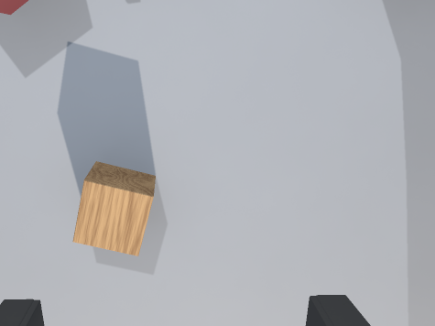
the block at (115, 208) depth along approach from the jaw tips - 8 cm
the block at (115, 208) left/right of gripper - Left
